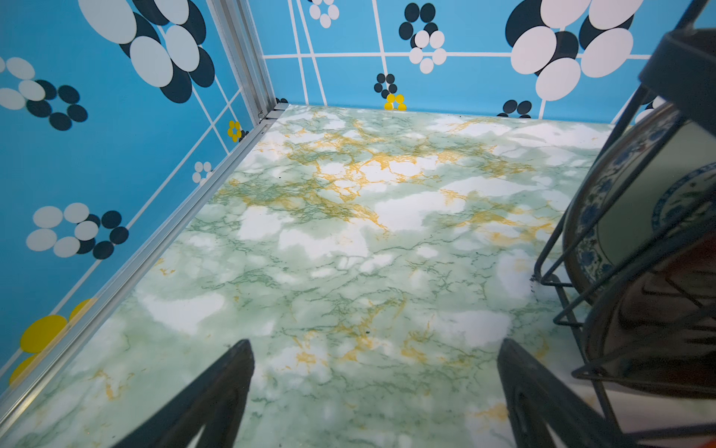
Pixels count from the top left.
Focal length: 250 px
<question>Q: distance between the blue-patterned plate near x=583, y=250 and the spot at pixel x=280, y=158? Roughly is fine.</question>
<answer>Around 12 in</answer>
<question>Which has more distance from the camera: the blue-patterned plate near x=583, y=250 or the bare marbled table near x=348, y=240?</question>
<answer>The bare marbled table</answer>
<question>Measure the spot at pixel x=260, y=59 to the dish rack near x=610, y=145, straight line. Roughly is fine.</question>
<answer>Around 18 in</answer>
<question>Depth comparison between the dish rack near x=610, y=145 and the spot at pixel x=280, y=158: which is farther?</question>
<answer>The spot at pixel x=280, y=158</answer>
<question>Is the spot at pixel x=536, y=339 farther from the camera than the spot at pixel x=260, y=59, or is it the other way around?</question>
<answer>The spot at pixel x=260, y=59</answer>
<question>How far is the spot at pixel x=536, y=339 away from the bare marbled table near x=348, y=240? Roughly is fine.</question>
<answer>Around 6 in</answer>
<question>How far away from the viewer does the spot at pixel x=217, y=164 sit? Roughly is fine.</question>
<answer>Around 15 in</answer>
